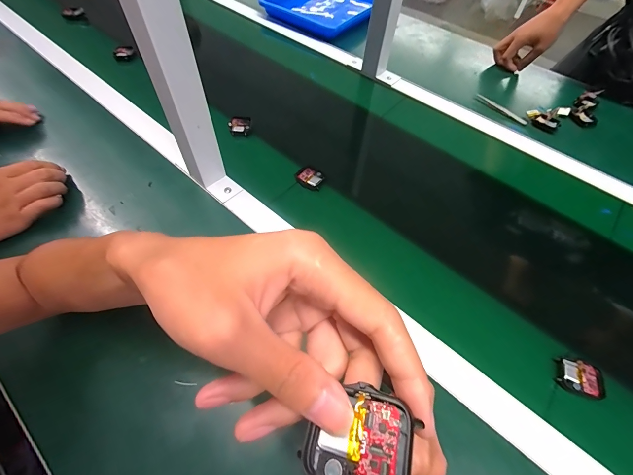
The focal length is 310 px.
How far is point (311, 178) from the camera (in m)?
0.475
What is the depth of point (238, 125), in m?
0.534
